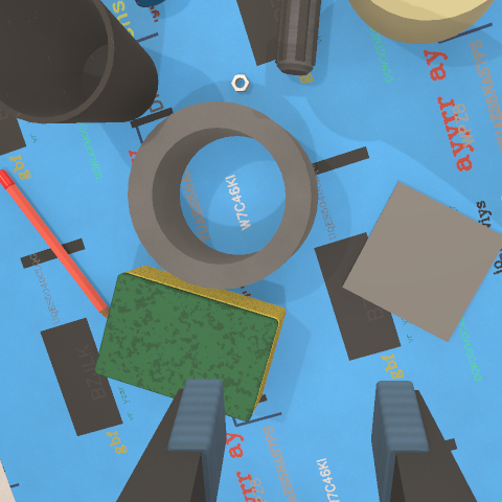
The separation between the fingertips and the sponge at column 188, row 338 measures 24 centimetres.
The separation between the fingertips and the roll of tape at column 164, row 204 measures 25 centimetres.
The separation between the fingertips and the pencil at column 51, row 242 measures 32 centimetres.
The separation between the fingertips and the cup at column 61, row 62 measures 31 centimetres.
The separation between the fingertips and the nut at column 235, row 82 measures 28 centimetres.
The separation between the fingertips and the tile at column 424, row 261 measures 26 centimetres.
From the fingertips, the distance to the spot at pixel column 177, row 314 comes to 24 centimetres.
